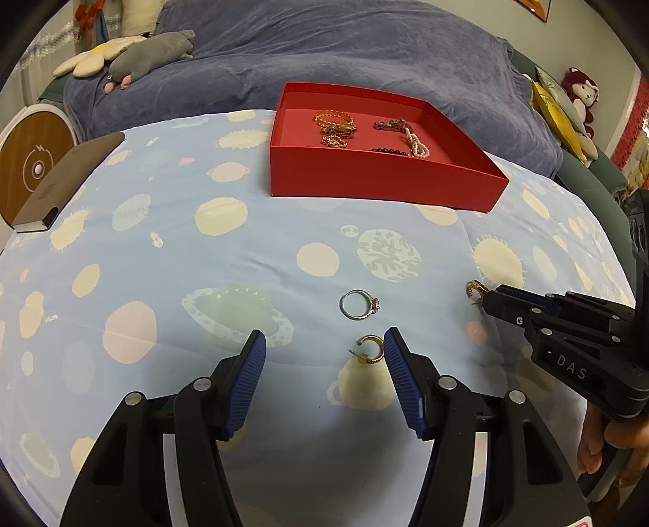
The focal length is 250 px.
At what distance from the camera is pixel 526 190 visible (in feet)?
1.029

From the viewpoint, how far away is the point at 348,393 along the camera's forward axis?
0.416ft

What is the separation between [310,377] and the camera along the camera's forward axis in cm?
13.0

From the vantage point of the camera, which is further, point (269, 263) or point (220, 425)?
point (269, 263)

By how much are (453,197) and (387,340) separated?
181 mm

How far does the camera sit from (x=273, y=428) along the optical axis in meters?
0.111

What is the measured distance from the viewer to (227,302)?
0.488ft

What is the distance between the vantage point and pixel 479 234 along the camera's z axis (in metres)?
0.218

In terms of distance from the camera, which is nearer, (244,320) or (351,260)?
(244,320)

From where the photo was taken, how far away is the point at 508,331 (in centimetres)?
15.9

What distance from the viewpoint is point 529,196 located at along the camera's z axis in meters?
0.305

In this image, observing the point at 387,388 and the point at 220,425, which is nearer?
the point at 220,425

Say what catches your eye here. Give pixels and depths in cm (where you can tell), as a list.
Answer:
- pearl strand (418, 144)
- gold bracelet (334, 118)
- grey notebook (69, 183)
- blue blanket (345, 45)
- red box (381, 183): 20.6 cm
- stone (359, 305): 15.9 cm

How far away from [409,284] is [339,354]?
0.241ft

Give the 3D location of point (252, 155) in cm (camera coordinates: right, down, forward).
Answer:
(-8.1, -12.9, 24.7)

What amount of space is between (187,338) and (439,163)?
23.3 cm

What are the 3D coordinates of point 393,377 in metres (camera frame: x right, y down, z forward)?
(0.030, 0.047, 0.103)

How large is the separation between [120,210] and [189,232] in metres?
0.101
